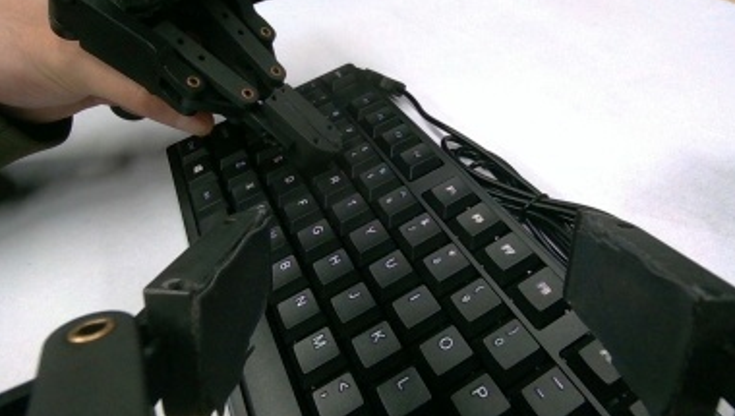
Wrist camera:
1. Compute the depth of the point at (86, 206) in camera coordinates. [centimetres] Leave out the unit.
25.9
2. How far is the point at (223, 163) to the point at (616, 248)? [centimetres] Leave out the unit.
20.0
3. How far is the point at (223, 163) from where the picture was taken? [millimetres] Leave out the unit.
231
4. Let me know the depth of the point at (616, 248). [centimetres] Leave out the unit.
7.8
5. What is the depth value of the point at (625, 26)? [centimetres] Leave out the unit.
28.4
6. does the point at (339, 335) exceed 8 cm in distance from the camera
yes
